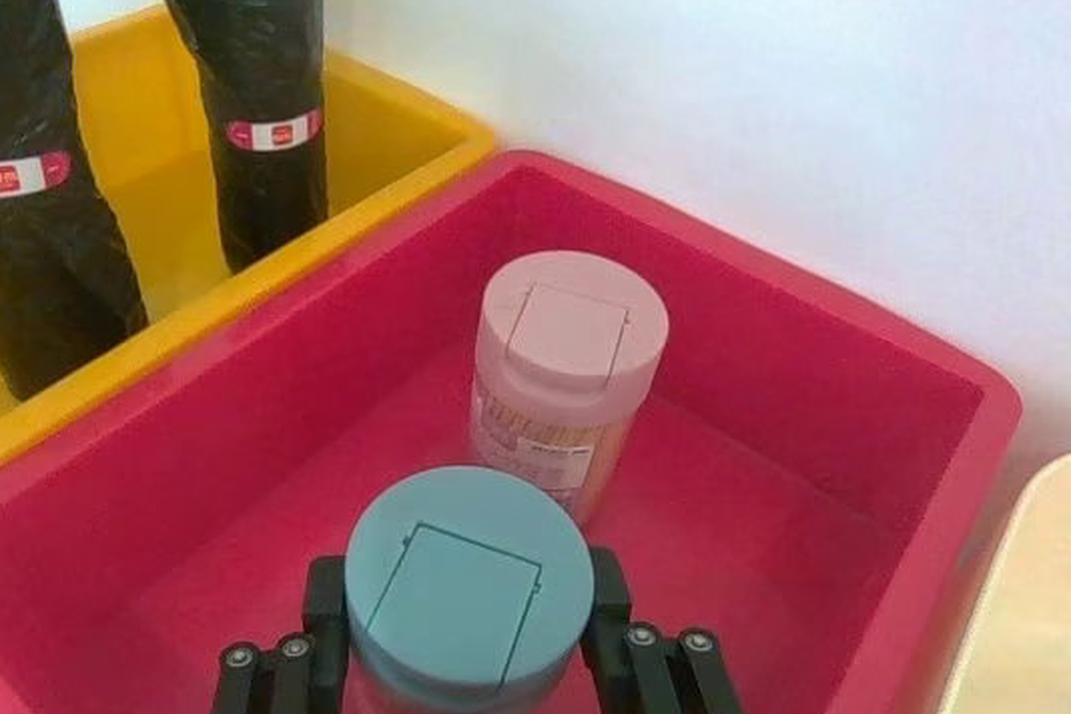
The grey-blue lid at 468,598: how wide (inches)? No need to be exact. ~2 in.
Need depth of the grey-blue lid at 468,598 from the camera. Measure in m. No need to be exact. ~0.15 m.
